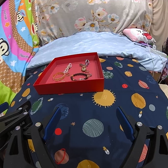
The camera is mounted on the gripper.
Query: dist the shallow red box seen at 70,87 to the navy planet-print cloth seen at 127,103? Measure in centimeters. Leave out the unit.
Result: 17.4
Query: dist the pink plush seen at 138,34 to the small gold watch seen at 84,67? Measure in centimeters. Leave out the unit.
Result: 87.0
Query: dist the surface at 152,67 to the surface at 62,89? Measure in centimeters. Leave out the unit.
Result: 57.2
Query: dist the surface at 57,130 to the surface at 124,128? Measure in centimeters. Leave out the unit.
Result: 16.2
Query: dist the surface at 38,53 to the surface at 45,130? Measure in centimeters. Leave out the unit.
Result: 82.3
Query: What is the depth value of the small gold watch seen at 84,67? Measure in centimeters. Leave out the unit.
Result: 35.8
